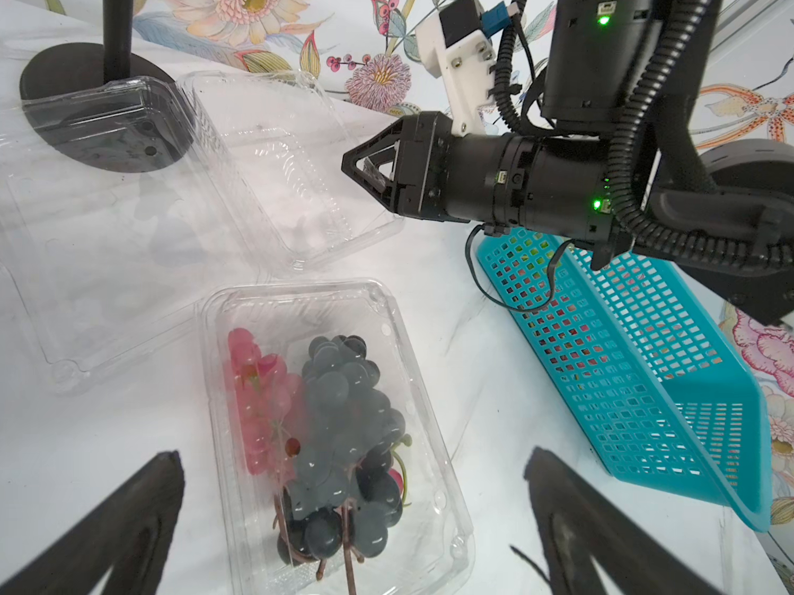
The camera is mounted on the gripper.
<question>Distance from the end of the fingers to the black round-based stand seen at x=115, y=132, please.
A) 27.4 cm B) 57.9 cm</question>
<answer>A</answer>
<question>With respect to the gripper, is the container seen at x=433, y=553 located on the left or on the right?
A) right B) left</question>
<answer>A</answer>
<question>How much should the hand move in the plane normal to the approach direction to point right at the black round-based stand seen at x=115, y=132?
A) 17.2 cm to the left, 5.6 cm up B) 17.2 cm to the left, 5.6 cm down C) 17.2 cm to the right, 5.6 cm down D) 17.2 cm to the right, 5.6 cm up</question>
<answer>A</answer>
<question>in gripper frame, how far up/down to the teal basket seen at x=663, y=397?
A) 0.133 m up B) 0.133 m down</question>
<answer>B</answer>
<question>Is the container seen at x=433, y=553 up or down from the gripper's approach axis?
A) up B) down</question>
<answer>B</answer>
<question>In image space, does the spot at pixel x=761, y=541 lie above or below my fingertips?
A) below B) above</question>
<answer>A</answer>
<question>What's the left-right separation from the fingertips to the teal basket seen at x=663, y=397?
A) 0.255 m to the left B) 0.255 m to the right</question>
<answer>B</answer>
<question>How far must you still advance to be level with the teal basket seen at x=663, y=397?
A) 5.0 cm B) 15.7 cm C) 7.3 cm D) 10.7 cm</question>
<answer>B</answer>
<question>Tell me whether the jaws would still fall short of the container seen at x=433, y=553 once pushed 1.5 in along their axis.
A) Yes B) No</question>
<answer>A</answer>
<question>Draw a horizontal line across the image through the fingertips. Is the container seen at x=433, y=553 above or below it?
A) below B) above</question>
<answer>A</answer>
